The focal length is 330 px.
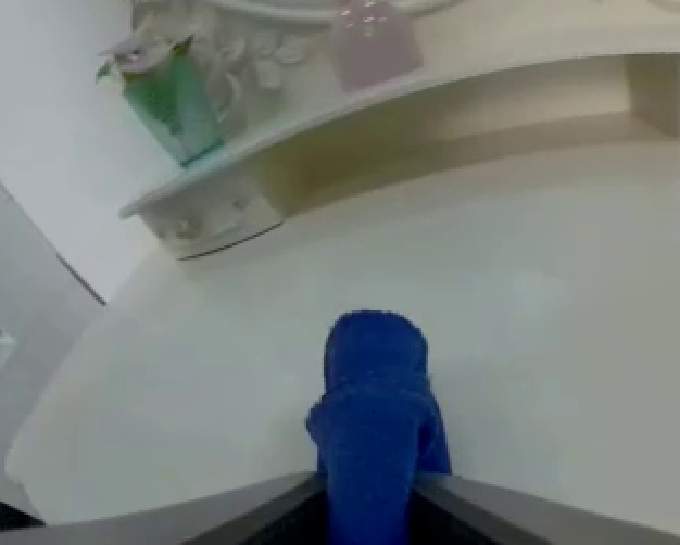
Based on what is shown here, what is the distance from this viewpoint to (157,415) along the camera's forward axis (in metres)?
0.190

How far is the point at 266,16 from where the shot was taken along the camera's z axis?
0.285 meters

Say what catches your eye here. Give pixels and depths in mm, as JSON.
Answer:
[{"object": "blue cloth", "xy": [376, 404], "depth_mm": 88}, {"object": "low raised shelf", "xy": [546, 105], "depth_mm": 260}, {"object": "pale pink bottle", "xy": [372, 37], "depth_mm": 229}, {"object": "green vase", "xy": [179, 105], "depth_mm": 291}]

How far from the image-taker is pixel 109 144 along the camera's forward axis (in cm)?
48.4

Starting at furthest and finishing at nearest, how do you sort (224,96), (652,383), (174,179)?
(224,96) > (174,179) > (652,383)

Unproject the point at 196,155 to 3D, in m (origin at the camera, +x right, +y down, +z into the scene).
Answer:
(-0.145, -0.120, 0.316)

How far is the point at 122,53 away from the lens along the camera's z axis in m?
0.260

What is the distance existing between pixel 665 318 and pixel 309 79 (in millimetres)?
354

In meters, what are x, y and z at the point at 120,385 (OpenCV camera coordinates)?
(-0.187, 0.090, 0.241)

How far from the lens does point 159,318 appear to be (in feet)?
0.986

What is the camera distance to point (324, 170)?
368mm

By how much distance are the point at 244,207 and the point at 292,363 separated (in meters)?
0.190

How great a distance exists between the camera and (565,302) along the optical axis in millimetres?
130

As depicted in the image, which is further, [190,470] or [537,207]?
[537,207]

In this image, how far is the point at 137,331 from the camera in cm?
30.3

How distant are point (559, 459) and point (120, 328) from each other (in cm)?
40.2

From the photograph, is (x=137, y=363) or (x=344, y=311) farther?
(x=137, y=363)

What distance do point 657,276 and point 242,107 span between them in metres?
0.402
